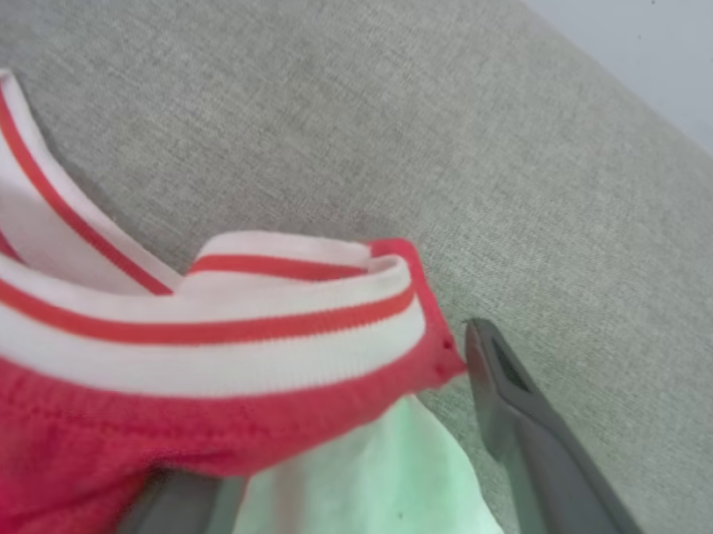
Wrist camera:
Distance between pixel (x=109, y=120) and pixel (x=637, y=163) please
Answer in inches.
8.3 inches
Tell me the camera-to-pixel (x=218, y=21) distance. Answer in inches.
5.5 inches
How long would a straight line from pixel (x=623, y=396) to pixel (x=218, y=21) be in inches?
7.6 inches
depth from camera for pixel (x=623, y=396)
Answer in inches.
6.1 inches
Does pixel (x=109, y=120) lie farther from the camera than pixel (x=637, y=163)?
No
